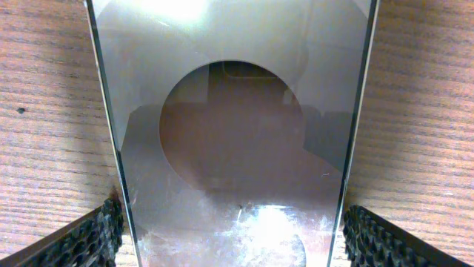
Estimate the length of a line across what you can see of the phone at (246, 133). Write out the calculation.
Actual size ≈ 8.7 cm
Edge pixels: (110, 133), (355, 133)
Size in the image = 355 - 110 = 245 px
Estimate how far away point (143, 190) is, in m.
0.091
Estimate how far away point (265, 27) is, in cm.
7.2
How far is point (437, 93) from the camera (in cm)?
8.1
